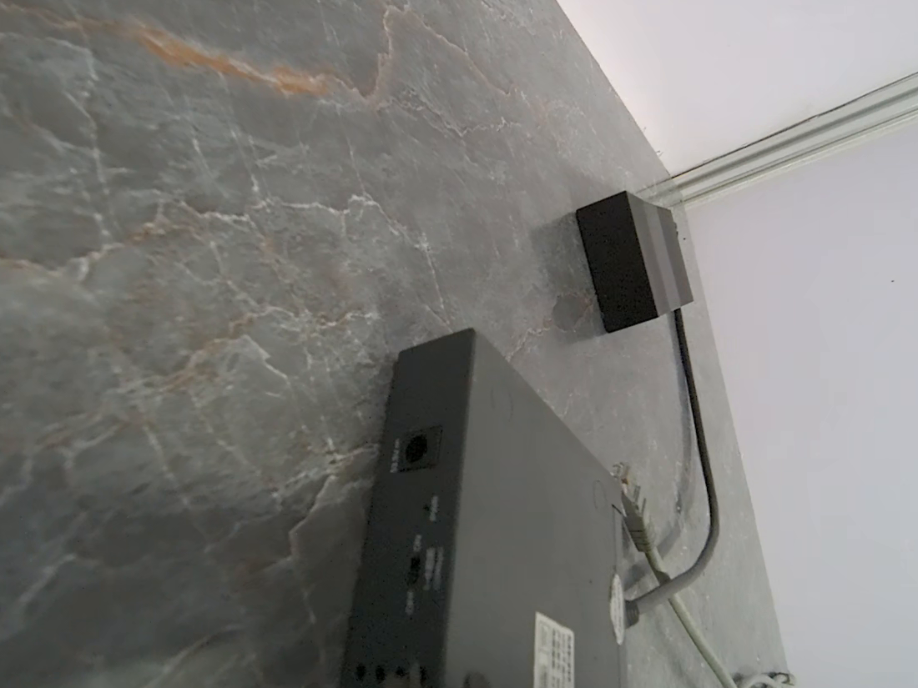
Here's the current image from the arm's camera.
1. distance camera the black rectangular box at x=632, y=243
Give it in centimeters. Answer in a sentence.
It's 29.9 cm away.
